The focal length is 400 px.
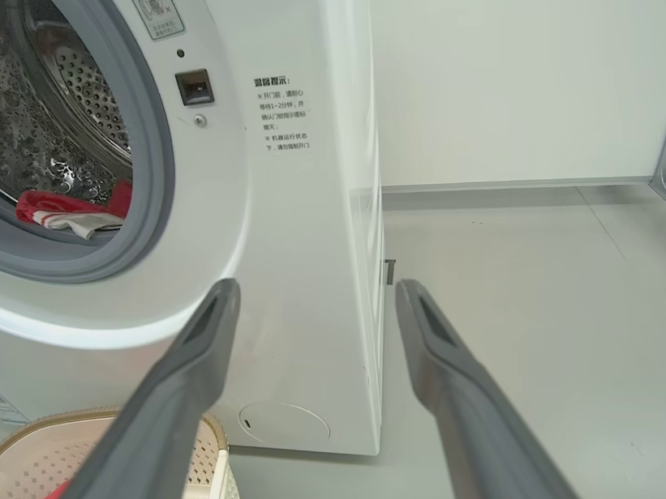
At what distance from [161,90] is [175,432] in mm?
257

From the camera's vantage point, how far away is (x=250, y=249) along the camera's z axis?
1.015 feet

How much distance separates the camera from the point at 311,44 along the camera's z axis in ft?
0.748

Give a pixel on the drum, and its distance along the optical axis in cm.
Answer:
[66,207], 45.2 cm

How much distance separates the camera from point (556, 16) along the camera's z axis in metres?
0.711

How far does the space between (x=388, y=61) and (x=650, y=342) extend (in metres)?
0.635

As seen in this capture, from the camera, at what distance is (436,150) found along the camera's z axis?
2.869 ft

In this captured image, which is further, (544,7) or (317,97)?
(544,7)

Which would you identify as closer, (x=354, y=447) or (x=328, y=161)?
(x=328, y=161)

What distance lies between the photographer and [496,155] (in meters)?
0.867

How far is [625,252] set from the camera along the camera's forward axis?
0.789m

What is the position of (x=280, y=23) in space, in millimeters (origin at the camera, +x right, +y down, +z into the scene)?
(-29, -121, 223)

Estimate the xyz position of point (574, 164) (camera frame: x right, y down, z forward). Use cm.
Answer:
(48.9, -17.1, 86.3)

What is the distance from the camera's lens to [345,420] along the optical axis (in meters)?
0.438

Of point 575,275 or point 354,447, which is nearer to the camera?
point 354,447

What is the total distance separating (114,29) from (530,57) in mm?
727

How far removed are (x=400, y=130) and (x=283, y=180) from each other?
637mm

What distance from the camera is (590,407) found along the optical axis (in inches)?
20.97
